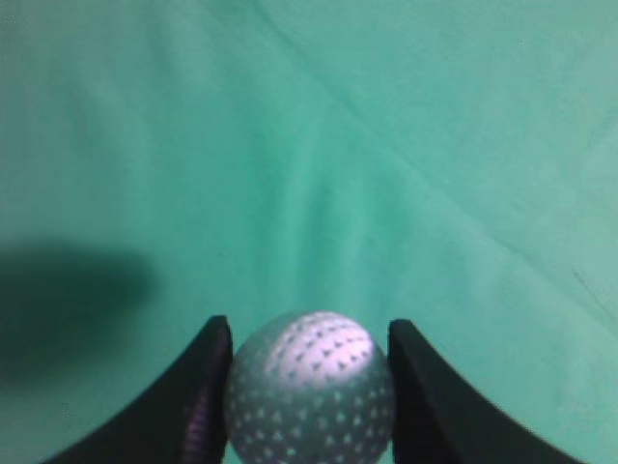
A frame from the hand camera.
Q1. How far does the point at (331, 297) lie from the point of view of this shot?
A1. It's 9.4 inches away.

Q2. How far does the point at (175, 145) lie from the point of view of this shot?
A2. It's 9.5 inches away.

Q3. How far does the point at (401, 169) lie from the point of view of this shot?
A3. It's 9.3 inches away.

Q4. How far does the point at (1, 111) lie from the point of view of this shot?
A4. It's 9.6 inches away.

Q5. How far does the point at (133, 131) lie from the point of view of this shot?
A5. It's 9.5 inches away.

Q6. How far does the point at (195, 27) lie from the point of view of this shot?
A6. It's 9.4 inches away.

